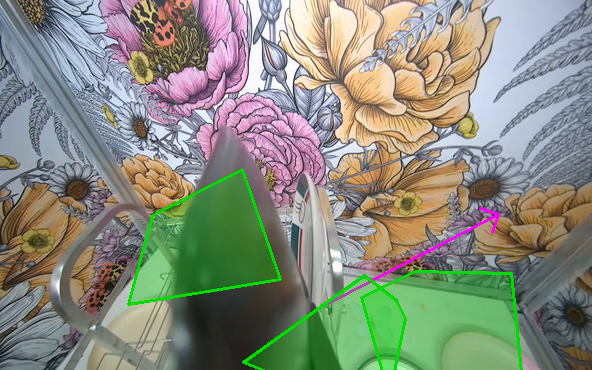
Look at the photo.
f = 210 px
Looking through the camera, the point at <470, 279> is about 59 cm away.
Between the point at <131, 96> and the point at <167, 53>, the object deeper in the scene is the point at <131, 96>.
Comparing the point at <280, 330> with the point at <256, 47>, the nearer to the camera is the point at <280, 330>.
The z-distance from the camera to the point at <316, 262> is 18 cm.
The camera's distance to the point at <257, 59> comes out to 40 cm.
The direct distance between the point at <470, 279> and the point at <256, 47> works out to 78 cm.
